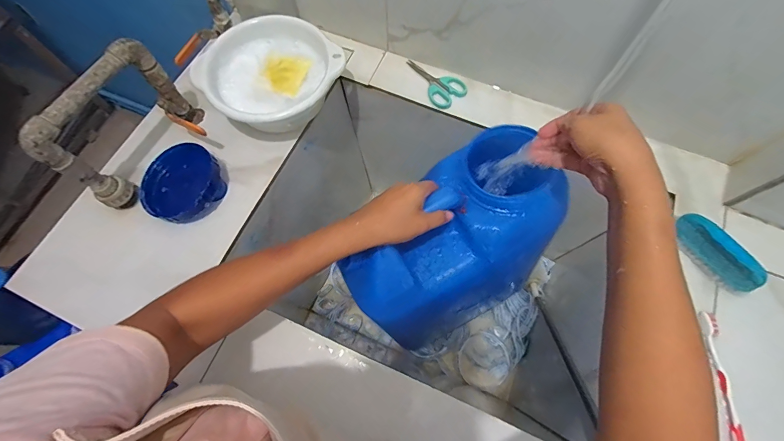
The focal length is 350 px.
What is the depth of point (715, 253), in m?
0.478
